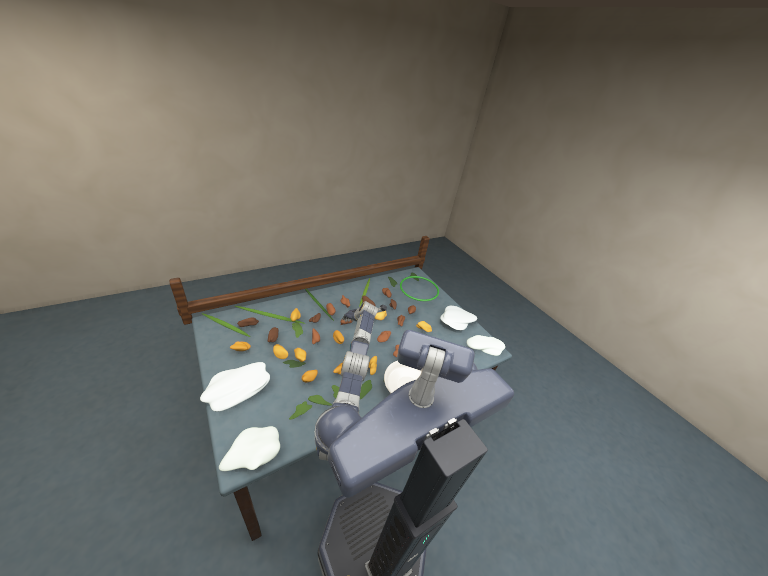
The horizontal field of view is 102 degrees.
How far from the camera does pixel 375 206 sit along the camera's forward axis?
3760mm

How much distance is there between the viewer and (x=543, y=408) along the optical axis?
99.18 inches

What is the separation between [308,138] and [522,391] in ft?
9.650

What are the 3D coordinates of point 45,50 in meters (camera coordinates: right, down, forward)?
(-2.023, -1.419, 1.875)

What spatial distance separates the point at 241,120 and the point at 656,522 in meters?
4.088

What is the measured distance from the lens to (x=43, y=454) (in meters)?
1.800

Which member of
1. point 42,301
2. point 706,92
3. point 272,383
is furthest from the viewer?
point 42,301

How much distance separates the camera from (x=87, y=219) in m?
2.446

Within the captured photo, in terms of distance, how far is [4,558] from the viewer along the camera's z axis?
1.454 meters

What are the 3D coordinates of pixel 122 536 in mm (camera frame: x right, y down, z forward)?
(-1308, 1243, 1570)

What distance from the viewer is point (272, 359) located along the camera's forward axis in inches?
63.68

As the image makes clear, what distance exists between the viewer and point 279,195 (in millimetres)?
3097

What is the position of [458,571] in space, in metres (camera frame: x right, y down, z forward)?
(0.390, 1.484, 1.642)

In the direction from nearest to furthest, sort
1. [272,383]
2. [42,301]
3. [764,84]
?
[272,383]
[764,84]
[42,301]

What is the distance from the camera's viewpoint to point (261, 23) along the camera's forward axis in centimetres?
228.9

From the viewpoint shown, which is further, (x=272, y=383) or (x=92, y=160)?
(x=92, y=160)

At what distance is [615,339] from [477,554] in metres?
2.307

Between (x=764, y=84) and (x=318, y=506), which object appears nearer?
(x=318, y=506)

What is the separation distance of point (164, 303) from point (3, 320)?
3.545 feet

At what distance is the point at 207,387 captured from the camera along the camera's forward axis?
143.9 centimetres

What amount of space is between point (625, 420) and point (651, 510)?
674 millimetres

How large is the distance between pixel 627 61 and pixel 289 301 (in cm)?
315.5

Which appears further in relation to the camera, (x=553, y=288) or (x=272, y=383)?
(x=553, y=288)
